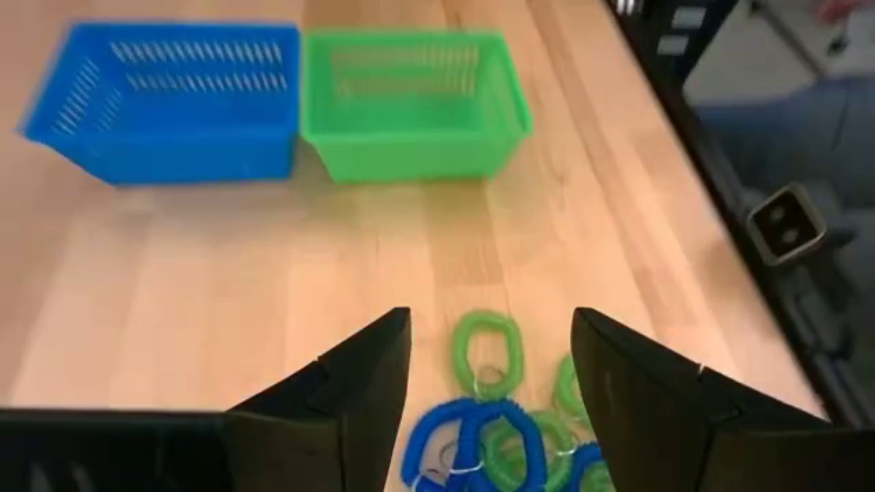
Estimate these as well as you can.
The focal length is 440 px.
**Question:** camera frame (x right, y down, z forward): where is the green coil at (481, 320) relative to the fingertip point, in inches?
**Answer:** 0.6, 1.0, 7.0

